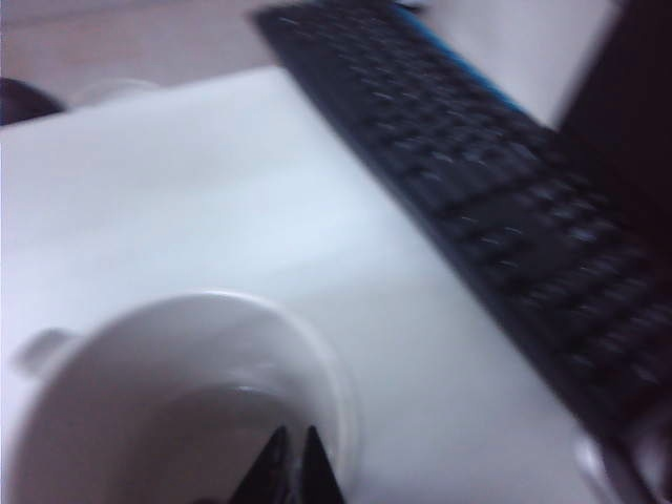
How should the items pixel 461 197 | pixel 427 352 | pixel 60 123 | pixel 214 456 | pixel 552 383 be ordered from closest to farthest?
pixel 214 456
pixel 552 383
pixel 427 352
pixel 461 197
pixel 60 123

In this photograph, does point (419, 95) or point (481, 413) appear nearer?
point (481, 413)

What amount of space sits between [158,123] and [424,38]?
241 millimetres

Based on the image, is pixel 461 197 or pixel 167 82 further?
pixel 167 82

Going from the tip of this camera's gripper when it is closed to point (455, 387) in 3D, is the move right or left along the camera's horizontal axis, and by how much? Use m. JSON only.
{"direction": "right", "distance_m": 0.070}

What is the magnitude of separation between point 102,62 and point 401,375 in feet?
1.50

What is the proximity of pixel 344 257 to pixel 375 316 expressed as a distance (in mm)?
45

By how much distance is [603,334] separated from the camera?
0.832 feet

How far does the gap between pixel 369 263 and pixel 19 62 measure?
0.45m

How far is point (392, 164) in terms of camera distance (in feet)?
1.06

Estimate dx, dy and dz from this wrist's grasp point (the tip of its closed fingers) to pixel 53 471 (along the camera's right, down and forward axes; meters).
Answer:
(-0.065, 0.020, 0.027)

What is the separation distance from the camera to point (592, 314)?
260 mm

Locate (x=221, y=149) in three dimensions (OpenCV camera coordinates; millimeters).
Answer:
(-90, -75, 355)

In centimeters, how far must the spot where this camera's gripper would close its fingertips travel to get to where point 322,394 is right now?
4.7

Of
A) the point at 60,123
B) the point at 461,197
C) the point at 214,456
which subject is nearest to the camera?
the point at 214,456

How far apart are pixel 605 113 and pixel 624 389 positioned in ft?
0.44

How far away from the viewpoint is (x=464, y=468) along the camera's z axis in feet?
0.77

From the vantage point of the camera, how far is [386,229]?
32.1 cm

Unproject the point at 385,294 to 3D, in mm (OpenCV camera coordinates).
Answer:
(27, 27, 290)

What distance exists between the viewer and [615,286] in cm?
27.4

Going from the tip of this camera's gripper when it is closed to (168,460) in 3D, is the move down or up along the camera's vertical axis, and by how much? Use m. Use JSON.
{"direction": "down", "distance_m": 0.037}

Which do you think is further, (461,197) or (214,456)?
(461,197)

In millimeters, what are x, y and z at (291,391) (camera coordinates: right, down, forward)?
(-17, 47, 161)

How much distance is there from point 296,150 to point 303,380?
24.1 cm

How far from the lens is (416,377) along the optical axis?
0.26 m

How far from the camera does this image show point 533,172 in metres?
0.33

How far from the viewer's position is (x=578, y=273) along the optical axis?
10.93 inches
